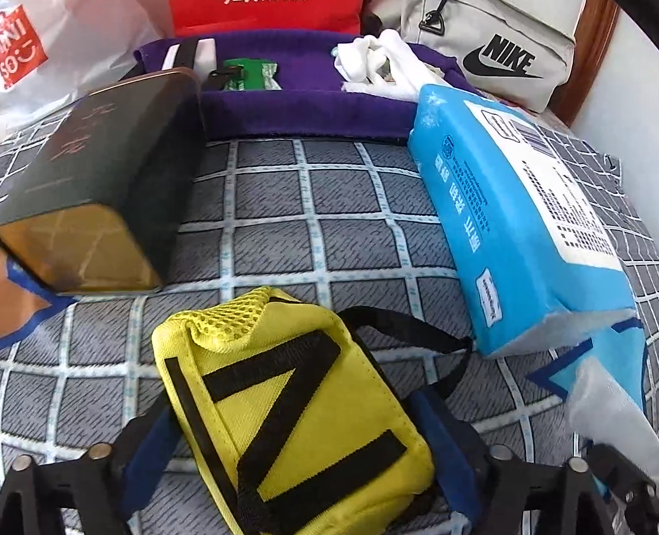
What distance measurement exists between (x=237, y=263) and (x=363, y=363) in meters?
0.076

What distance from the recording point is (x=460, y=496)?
6.0 cm

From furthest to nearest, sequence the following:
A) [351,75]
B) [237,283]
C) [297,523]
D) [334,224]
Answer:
1. [351,75]
2. [334,224]
3. [237,283]
4. [297,523]

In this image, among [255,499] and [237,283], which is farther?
[237,283]

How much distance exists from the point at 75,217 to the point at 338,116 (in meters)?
0.163

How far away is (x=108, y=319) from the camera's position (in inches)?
4.47

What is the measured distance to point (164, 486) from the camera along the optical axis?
0.263 ft

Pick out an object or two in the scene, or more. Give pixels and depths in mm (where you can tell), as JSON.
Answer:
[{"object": "waist bag", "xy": [490, 52]}, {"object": "tin", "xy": [104, 178], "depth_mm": 82}, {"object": "tissue pack", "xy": [520, 228], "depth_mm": 102}, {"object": "pouch", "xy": [295, 429], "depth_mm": 83}, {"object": "tray", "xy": [305, 107], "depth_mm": 178}, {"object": "bed", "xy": [305, 237], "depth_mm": 152}]

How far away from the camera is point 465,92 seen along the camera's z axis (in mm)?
162

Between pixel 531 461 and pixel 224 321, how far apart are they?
0.489 ft

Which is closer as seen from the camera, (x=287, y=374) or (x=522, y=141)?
(x=287, y=374)

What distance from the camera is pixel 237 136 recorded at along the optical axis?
0.623ft

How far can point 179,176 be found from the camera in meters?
0.139

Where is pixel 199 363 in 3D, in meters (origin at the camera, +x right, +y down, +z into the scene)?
(-0.042, 0.031, 0.091)

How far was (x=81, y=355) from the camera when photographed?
10.2 centimetres

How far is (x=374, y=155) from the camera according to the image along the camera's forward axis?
0.199m

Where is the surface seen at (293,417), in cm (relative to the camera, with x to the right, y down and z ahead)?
(-1.0, 4.5, 8.5)

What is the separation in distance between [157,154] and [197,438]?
11.1 centimetres
